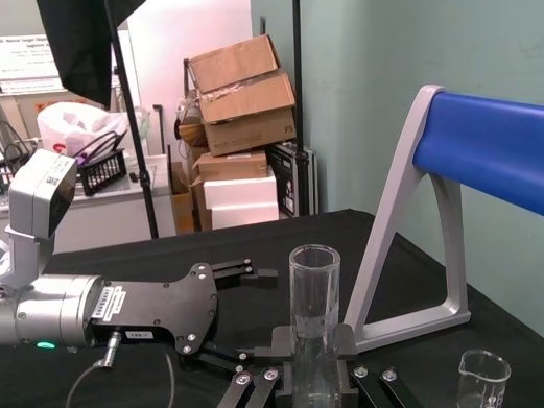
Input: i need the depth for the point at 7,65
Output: 2.45 metres
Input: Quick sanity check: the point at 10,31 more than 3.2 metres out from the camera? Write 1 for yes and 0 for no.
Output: 0
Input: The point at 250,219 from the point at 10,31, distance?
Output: 1.88 metres
